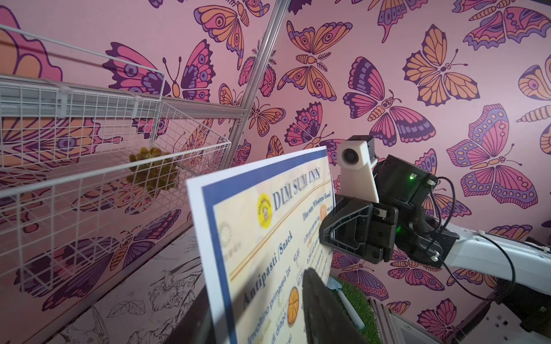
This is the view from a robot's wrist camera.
Operator: How much distance separates the camera from the spot at pixel (279, 310)? Roughly is fine.
Robot: It's about 119 millimetres away.
Operator: How much distance separates the camera from the spot at pixel (399, 121)? Roughly is fine.
Robot: It's about 600 millimetres away.
Operator: How much distance separates the camera from the spot at pixel (51, 279)? Roughly is fine.
Robot: It's about 330 millimetres away.
Operator: How much distance separates the camera from the spot at pixel (467, 110)? Roughly is fine.
Robot: It's about 548 millimetres away.
Operator: How much distance separates the camera from the spot at pixel (452, 326)? Roughly is fine.
Robot: It's about 663 millimetres away.
Operator: How much distance separates the camera from the spot at pixel (308, 309)? Roughly is fine.
Robot: It's about 83 millimetres away.
